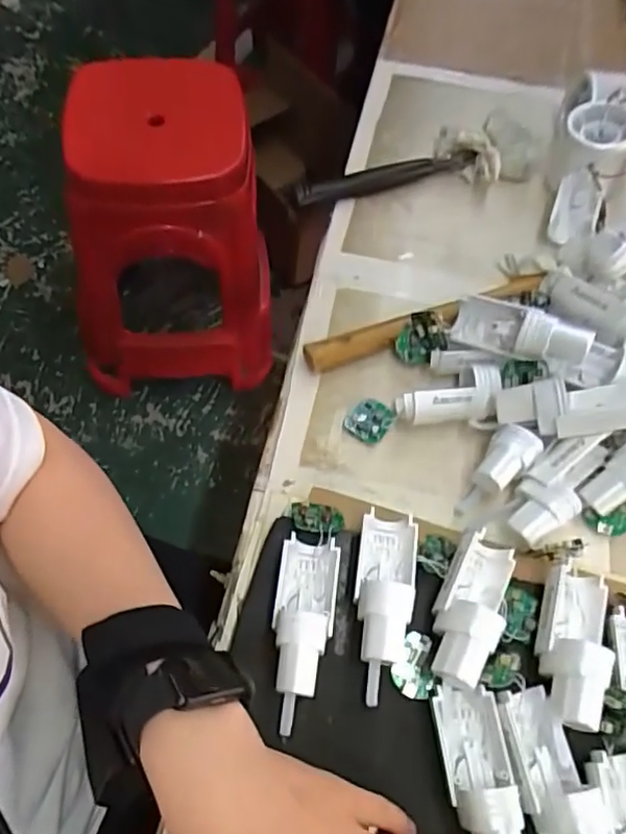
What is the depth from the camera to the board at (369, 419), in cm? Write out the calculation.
Edge pixels: (382, 402), (355, 439)
Physical size across the line of sight ≈ 3.3 cm
Apparent size = √((382 − 355)² + (439 − 402)²) = 46 px
Focal length ≈ 610 px
Distance = focal length × physical size ÷ apparent size = 610 × 3.3 ÷ 46 = 43.8 cm
